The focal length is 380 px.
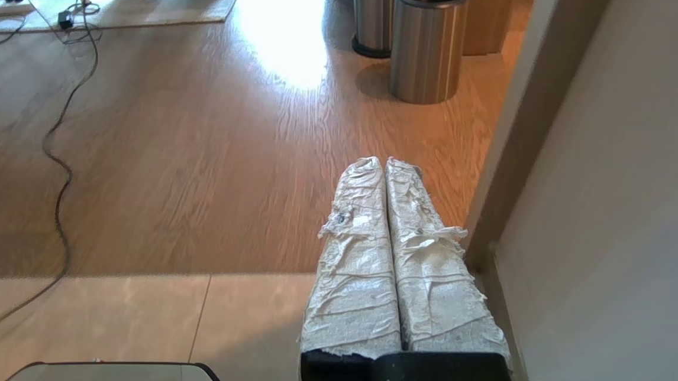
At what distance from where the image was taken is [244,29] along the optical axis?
1.621 metres

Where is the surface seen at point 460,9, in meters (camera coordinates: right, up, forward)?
(0.325, 0.488, 1.018)

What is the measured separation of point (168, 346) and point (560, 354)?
0.693 metres

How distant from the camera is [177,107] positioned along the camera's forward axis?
1287 millimetres

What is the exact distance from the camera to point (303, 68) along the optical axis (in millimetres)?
1391

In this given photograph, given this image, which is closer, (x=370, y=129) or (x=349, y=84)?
(x=370, y=129)

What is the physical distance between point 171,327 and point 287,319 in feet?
0.783

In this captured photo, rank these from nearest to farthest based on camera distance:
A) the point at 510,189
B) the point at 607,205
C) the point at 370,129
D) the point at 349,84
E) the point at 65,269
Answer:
the point at 607,205 → the point at 510,189 → the point at 65,269 → the point at 370,129 → the point at 349,84

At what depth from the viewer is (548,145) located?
1.758ft

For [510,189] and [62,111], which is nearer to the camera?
[510,189]

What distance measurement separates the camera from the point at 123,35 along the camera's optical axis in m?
1.658

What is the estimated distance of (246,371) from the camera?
718 millimetres

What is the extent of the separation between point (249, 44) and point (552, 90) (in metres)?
1.314

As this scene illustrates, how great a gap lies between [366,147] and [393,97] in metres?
0.256

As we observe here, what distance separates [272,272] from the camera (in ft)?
2.793

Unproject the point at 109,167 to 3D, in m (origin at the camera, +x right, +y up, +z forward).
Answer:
(-0.661, 0.066, 1.112)

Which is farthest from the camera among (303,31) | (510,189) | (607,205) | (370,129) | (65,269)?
(303,31)

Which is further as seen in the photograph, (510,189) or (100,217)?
(100,217)

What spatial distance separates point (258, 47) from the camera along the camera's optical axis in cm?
151.4

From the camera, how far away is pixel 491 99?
1207 millimetres

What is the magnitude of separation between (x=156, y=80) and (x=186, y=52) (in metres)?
0.194

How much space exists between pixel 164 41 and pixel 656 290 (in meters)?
1.764

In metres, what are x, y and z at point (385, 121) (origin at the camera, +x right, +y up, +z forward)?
(0.140, 0.209, 1.169)
